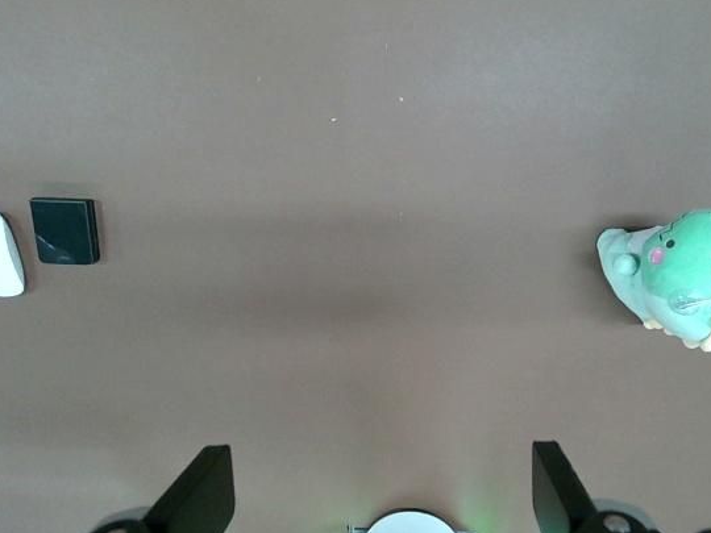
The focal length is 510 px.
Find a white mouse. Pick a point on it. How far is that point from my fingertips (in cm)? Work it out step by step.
Where the fingertips would meet: at (382, 452), depth ≈ 16.4 cm
White mouse: at (8, 271), depth ≈ 65.5 cm
Ahead = object depth - fingertip depth = 65.5 - 16.4 = 49.1 cm
Right of the fingertips ≈ -51.9 cm
Down from the fingertips ≈ -5.3 cm
Straight-line distance = √(ahead² + right² + down²) = √(49.1² + (-51.9)² + (-5.3)²) = 71.6 cm
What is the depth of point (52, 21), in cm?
59.1
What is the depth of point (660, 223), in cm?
61.8
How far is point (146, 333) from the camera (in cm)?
68.8
